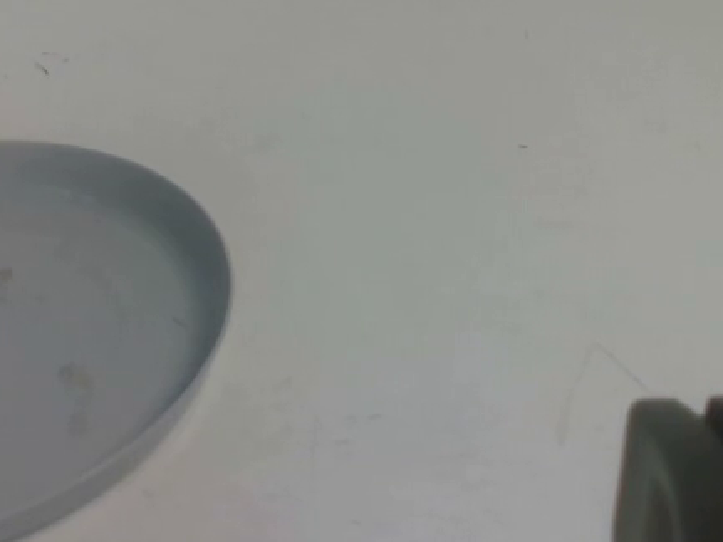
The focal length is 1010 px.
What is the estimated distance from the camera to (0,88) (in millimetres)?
468

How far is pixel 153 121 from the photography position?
0.45m

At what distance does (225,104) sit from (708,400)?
24.8 cm

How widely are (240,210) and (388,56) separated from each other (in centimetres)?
14.4

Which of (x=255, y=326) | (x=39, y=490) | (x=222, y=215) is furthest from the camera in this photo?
(x=222, y=215)

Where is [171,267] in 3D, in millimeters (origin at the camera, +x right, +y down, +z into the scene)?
(-68, -1, 365)

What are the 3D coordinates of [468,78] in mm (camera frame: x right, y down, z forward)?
(51, -91, 486)

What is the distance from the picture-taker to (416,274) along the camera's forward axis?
1.215 ft

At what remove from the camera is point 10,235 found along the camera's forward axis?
37.7 centimetres

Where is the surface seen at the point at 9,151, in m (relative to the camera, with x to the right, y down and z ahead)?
(-0.138, -0.047, 0.397)

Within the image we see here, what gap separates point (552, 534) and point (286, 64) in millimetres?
285

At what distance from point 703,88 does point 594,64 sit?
0.166ft

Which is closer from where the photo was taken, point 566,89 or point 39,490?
point 39,490

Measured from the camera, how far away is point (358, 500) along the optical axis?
290 mm

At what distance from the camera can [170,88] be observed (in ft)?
1.55

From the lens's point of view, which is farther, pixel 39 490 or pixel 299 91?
pixel 299 91

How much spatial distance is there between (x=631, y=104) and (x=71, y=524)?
12.27 inches

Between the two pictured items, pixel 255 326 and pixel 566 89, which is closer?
pixel 255 326

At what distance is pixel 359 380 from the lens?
327 millimetres

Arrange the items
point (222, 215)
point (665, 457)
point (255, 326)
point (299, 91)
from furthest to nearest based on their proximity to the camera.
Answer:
point (299, 91) → point (222, 215) → point (255, 326) → point (665, 457)

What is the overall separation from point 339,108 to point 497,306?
0.480ft

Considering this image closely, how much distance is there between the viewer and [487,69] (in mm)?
492

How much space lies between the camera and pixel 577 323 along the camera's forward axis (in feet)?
1.16
